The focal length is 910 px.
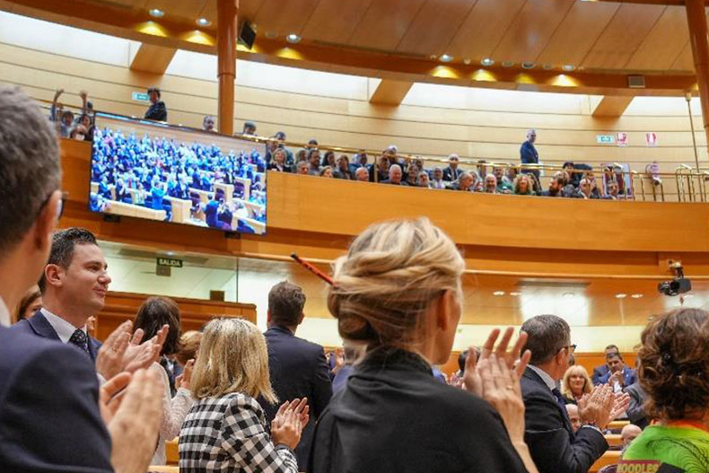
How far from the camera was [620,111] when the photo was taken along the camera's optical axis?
55.7 feet

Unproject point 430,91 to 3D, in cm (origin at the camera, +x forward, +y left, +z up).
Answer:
(1666, -139, 265)

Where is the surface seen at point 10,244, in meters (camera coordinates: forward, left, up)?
(1.13, 0.42, -0.01)

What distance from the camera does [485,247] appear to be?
12.6 meters

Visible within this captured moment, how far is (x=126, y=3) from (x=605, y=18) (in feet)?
23.4

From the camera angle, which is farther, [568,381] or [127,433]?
[568,381]

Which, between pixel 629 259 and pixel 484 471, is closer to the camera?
pixel 484 471

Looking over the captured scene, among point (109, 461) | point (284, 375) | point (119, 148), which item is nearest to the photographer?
point (109, 461)

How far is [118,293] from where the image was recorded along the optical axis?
10.3 m

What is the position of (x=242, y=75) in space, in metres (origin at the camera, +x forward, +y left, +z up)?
(15.60, 1.87, 2.70)

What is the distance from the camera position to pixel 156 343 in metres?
2.07

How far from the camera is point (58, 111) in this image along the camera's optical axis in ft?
34.3

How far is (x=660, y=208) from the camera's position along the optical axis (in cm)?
1327

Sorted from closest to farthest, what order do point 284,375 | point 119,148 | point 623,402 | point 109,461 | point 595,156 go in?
point 109,461, point 623,402, point 284,375, point 119,148, point 595,156

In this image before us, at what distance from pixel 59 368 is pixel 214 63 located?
1476cm

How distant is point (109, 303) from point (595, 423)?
8192 millimetres

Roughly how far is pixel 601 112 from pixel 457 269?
16.3 metres

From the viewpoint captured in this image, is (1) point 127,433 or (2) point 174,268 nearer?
(1) point 127,433

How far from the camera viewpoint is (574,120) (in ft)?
56.0

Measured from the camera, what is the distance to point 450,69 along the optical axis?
581 inches

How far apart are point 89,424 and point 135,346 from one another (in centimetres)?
115

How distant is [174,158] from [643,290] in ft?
22.9

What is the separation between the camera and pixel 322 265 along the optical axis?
38.2ft
